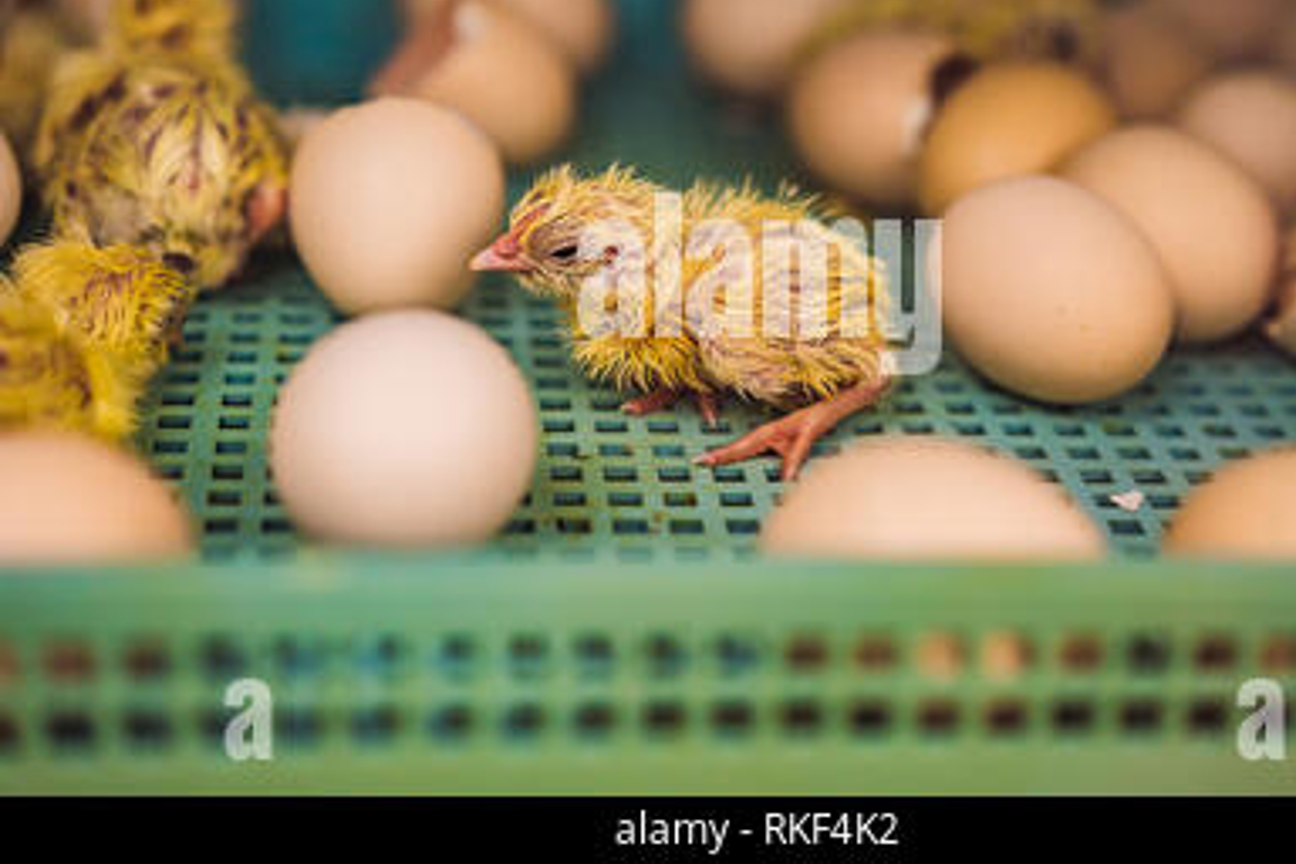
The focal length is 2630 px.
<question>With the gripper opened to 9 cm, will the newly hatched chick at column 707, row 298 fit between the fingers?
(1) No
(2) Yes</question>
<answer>(2) Yes</answer>
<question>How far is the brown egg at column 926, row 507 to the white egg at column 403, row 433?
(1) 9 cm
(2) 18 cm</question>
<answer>(1) 9 cm</answer>
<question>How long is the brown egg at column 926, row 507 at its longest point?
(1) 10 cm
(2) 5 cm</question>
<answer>(2) 5 cm</answer>
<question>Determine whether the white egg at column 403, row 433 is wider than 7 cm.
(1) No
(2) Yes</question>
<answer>(1) No</answer>
